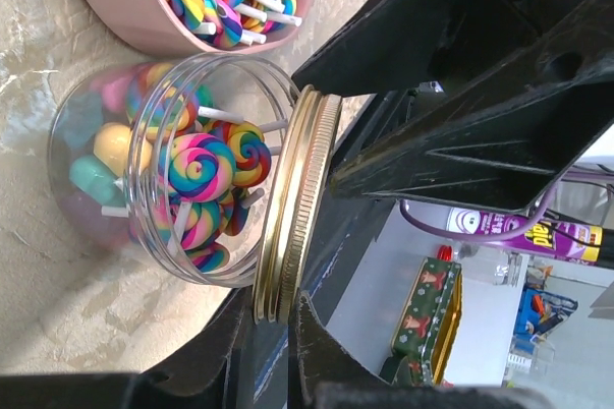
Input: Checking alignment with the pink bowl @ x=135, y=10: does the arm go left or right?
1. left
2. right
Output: 1
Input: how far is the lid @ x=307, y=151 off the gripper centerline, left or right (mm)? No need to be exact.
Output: Right by 12 mm
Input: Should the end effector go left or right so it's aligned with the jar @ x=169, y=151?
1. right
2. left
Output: 2
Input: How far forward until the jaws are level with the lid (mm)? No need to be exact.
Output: 7 mm
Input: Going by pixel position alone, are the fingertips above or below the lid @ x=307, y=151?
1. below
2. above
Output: 1
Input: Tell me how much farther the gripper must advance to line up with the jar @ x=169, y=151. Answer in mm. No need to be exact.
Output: 22 mm
